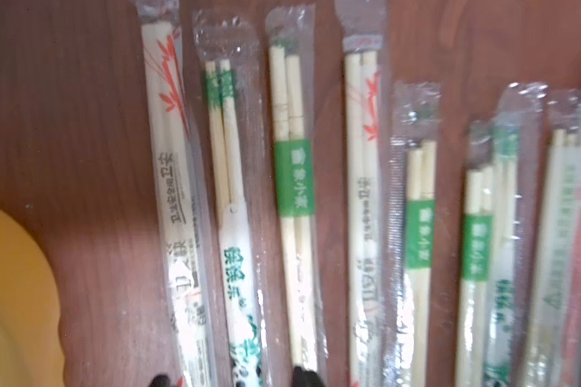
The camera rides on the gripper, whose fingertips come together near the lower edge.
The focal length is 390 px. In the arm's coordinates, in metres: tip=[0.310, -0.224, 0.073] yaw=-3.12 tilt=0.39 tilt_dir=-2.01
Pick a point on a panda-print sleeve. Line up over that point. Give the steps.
Panda-print sleeve: at (235, 263)
Going straight down, the gripper lands at: (213, 278)
Offset right in the picture ≈ 0.008 m
Offset up in the picture ≈ 0.005 m
Picture right, in the arm's axes = (cos(yaw), sin(yaw)) = (cos(-3.12), sin(-3.12)) = (-1.000, -0.022)
Picture up, in the arm's axes = (-sin(yaw), cos(yaw)) = (0.022, -1.000)
Move = offset right × picture right + offset up × picture up = 0.008 × (-1.000, -0.022) + 0.005 × (0.022, -1.000) = (-0.008, -0.005) m
New position = tip + move = (0.310, -0.224) + (-0.008, -0.005) = (0.302, -0.229) m
Length of the move = √((-0.008)² + (-0.005)²) = 0.009 m
Lined up before the move (within 0.02 m)? 0.009 < 0.02, so yes
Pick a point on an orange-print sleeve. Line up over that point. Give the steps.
Orange-print sleeve: at (171, 191)
Going straight down, the gripper lands at: (213, 278)
Offset right in the picture ≈ -0.015 m
Offset up in the picture ≈ 0.032 m
Picture right, in the arm's axes = (cos(yaw), sin(yaw)) = (cos(-3.12), sin(-3.12)) = (-1.000, -0.022)
Picture up, in the arm's axes = (-sin(yaw), cos(yaw)) = (0.022, -1.000)
Move = offset right × picture right + offset up × picture up = -0.015 × (-1.000, -0.022) + 0.032 × (0.022, -1.000) = (0.016, -0.032) m
New position = tip + move = (0.310, -0.224) + (0.016, -0.032) = (0.326, -0.256) m
Length of the move = √(0.016² + (-0.032)²) = 0.036 m
Lined up before the move (within 0.02 m)? 0.036 ≥ 0.02, so no
